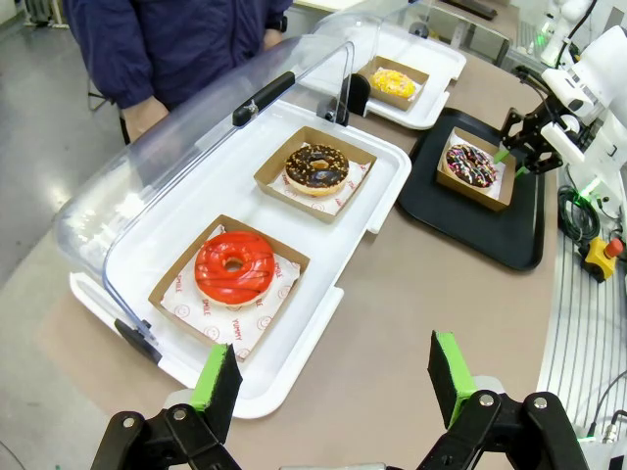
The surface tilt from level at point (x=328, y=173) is 3°.
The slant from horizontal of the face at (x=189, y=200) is 1°.
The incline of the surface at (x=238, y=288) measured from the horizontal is 23°.
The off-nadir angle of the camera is 35°.
